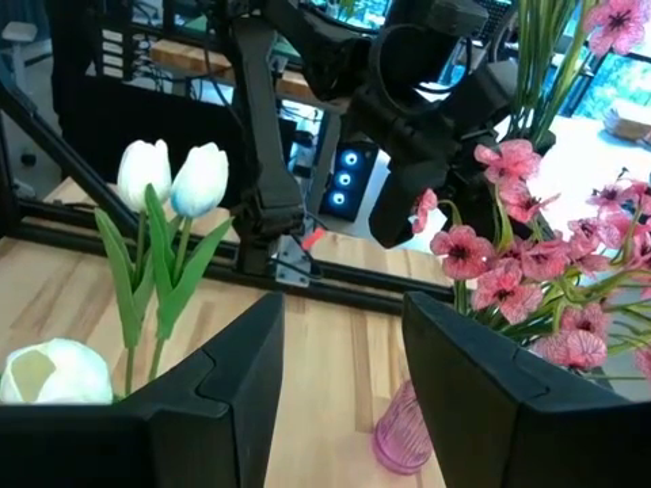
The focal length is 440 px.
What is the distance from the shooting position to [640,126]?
412.0 cm

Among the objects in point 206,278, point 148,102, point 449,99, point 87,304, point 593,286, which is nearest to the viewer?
point 593,286

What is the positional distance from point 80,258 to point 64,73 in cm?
159.3

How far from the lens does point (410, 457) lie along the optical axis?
1.530 feet

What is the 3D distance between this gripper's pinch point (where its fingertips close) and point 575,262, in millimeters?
198

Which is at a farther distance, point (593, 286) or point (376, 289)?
point (376, 289)

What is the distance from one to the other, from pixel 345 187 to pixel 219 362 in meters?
2.238

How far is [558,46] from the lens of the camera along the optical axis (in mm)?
260

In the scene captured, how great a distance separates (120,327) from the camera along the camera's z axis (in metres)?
0.539

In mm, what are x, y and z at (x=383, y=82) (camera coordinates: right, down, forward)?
(45, -128, 348)

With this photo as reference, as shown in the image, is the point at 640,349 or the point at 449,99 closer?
the point at 640,349

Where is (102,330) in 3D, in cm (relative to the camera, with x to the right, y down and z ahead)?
(-27.3, 10.5, 53.0)

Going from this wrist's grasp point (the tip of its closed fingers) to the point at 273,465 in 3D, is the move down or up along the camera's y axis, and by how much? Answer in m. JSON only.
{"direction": "down", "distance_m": 0.210}

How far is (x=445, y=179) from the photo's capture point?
311 millimetres

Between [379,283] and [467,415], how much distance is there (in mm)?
634

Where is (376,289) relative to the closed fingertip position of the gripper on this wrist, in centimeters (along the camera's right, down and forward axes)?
(7.3, 5.4, 59.6)

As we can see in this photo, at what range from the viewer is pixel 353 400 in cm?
53.9

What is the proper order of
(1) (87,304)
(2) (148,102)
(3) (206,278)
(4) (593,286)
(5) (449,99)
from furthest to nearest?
(2) (148,102), (3) (206,278), (1) (87,304), (5) (449,99), (4) (593,286)

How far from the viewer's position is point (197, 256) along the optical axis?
0.310 metres

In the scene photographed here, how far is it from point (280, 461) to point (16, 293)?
391mm

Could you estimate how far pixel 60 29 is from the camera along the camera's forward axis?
1743 millimetres

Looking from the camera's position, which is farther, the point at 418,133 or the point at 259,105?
the point at 259,105

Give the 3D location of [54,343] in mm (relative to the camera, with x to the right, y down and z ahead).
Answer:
(-92, 34, 146)

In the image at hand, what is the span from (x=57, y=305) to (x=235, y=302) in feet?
0.736

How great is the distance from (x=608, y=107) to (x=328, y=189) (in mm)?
3446

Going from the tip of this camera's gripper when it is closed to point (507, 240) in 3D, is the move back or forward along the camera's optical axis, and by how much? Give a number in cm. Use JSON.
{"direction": "forward", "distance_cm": 15.7}

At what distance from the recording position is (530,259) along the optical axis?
0.832 ft
